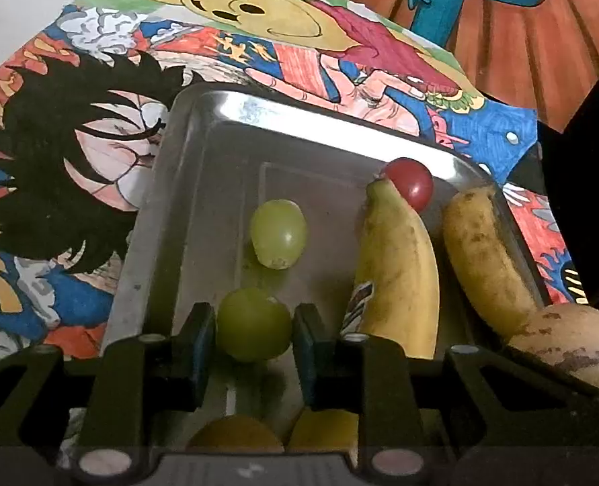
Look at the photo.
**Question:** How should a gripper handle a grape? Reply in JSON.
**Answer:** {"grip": "gentle", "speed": "slow", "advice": "Close just enough to hold it, as it can squash or slip."}

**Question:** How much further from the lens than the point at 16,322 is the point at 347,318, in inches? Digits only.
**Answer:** 2.0

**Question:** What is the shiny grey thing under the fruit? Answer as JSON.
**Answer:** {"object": "metal tray"}

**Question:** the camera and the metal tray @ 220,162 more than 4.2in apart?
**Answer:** yep

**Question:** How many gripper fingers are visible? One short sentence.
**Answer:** Two gripper fingers are visible.

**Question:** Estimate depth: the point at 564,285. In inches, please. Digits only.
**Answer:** 11.1

